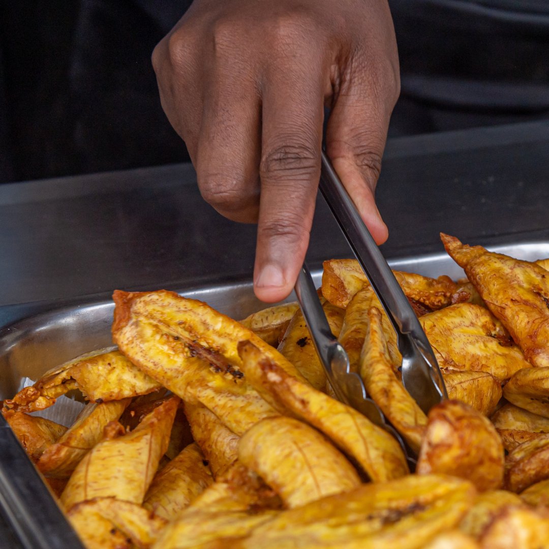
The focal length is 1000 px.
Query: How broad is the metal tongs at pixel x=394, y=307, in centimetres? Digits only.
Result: 5.2
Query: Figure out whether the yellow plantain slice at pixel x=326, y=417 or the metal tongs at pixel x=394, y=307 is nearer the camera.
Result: yellow plantain slice
